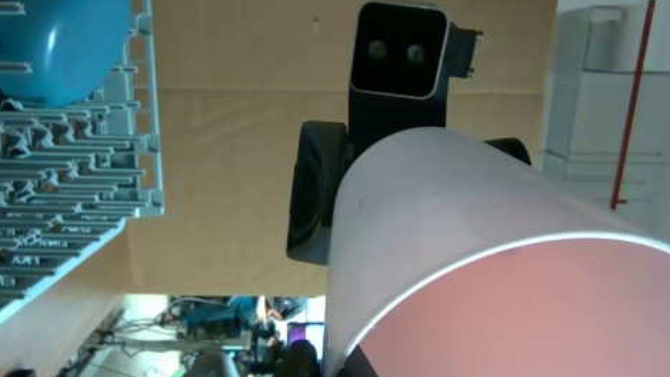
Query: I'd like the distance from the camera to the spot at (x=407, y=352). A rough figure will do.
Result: ~131 mm
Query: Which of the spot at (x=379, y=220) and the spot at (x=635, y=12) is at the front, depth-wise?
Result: the spot at (x=379, y=220)
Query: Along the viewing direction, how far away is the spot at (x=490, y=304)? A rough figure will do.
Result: ~132 mm
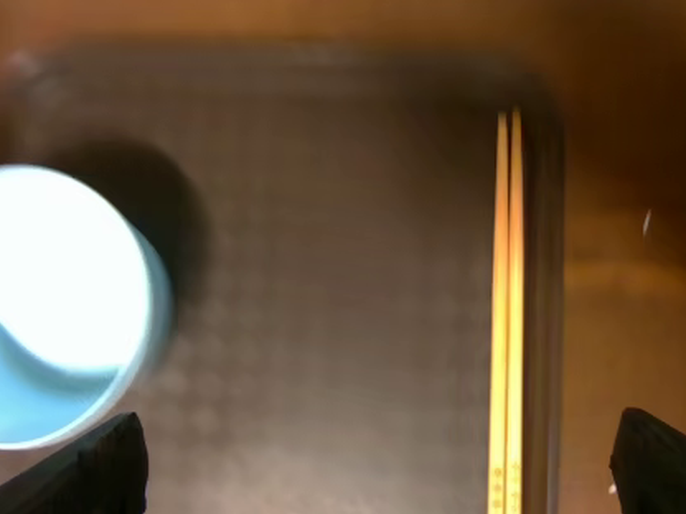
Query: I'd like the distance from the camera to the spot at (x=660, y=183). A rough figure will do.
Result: ~253 mm
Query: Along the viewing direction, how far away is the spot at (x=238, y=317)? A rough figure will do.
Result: ~273 mm
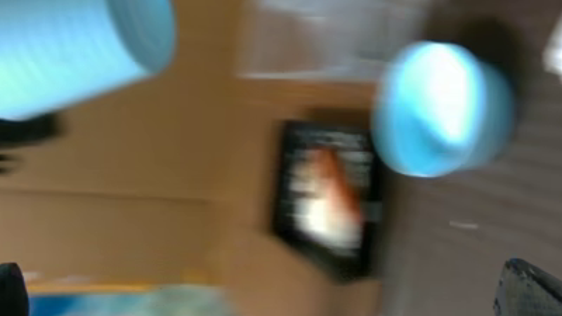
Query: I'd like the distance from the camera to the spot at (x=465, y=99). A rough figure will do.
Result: ~424 mm
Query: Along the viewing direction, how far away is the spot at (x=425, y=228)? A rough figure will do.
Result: ~465 mm
